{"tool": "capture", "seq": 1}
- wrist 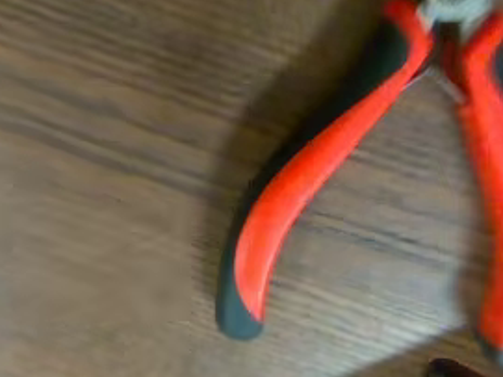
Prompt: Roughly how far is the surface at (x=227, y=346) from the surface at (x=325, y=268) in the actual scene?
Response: About 33 millimetres

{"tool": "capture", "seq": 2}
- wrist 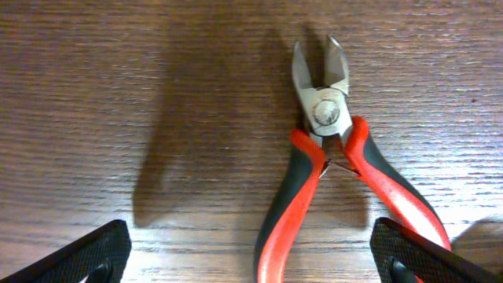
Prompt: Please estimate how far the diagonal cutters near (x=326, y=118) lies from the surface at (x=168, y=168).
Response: About 59 millimetres

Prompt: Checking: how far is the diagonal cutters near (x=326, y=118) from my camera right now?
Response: About 78 millimetres

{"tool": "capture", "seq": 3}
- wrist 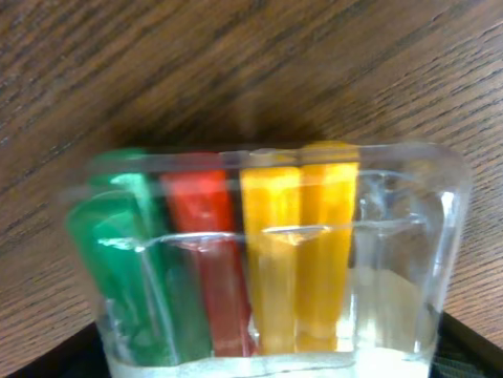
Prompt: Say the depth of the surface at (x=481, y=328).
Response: About 96 millimetres

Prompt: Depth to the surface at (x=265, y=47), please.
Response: About 65 millimetres

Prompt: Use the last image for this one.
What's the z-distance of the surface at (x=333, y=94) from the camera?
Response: About 68 millimetres

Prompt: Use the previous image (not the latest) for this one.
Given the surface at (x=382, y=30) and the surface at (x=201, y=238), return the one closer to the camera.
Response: The surface at (x=382, y=30)

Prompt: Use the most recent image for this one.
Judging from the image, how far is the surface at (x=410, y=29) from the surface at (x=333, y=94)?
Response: About 18 millimetres

